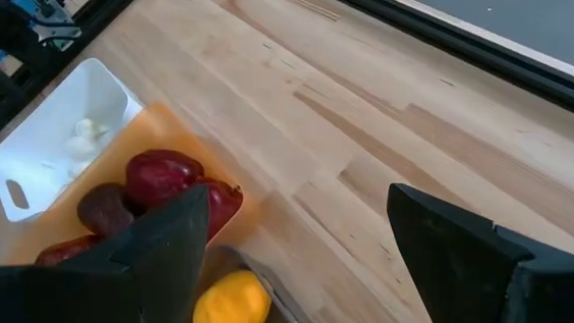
**Does reaching the orange bin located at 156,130 mean moving the hand left or right?**
left

**Tell me how far into the scene the orange bin sits, measured from the camera. Answer in m. Leave out the unit.**
0.405

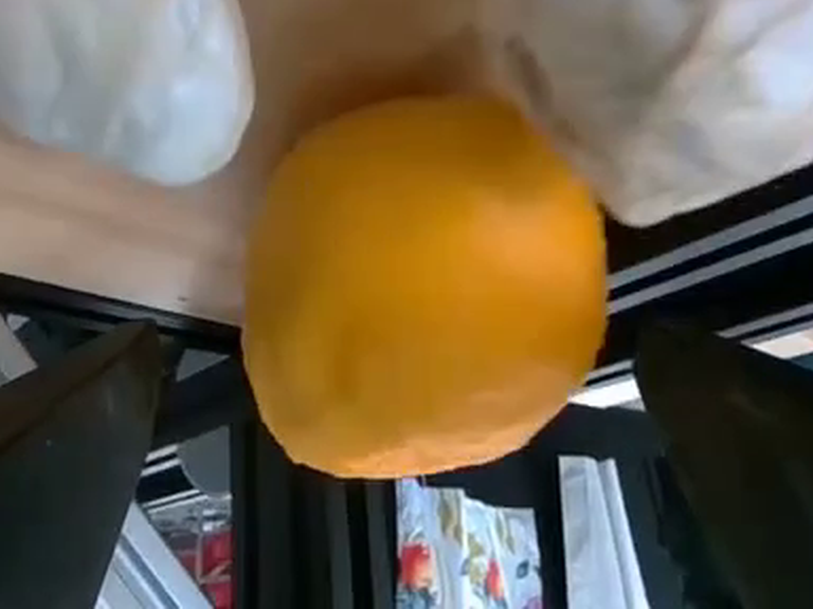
**Does reaching the whitish garlic bulb located at 83,9 mean moving the hand left or right?**
left

**Tell me how far into the scene the whitish garlic bulb located at 83,9 sits, measured from the camera. Answer in m. Leave out the unit.**
0.061

